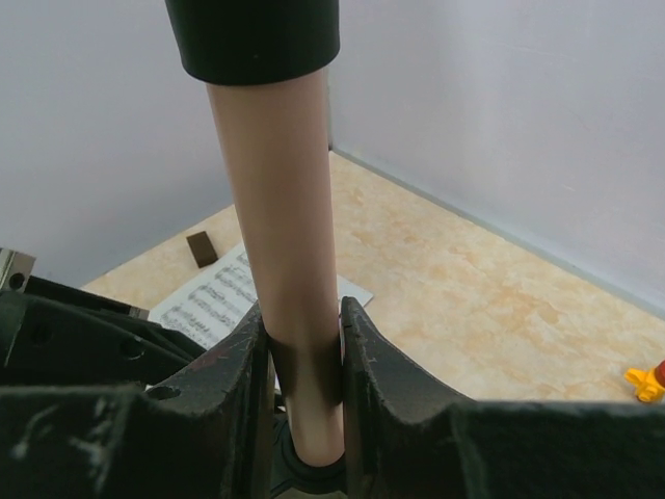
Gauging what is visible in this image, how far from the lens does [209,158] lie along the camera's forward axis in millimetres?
724

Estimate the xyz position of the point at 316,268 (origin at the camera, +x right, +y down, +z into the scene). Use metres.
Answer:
(-0.004, 0.004, 0.098)

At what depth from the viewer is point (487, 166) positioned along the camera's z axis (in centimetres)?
64.2

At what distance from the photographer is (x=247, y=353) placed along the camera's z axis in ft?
0.325

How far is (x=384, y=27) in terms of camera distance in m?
0.655

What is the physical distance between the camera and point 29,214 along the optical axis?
57.1 cm

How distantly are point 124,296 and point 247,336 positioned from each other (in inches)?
21.33

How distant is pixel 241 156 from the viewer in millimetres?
80

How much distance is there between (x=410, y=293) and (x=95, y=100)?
47.0cm

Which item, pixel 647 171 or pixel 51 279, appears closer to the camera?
pixel 647 171

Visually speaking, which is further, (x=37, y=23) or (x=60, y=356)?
(x=37, y=23)

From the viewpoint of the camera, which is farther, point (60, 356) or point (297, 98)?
point (60, 356)

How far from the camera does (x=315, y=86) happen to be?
0.076m

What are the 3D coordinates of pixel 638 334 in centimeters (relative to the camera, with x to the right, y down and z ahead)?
(34.6, 9.6, 50.9)

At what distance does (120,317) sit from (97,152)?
0.493 m

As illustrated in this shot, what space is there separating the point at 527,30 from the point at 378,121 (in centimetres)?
28.5

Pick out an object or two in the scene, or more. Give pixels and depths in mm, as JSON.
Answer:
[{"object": "pink pole", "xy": [283, 208], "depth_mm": 86}]

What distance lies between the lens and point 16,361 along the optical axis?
0.433 ft
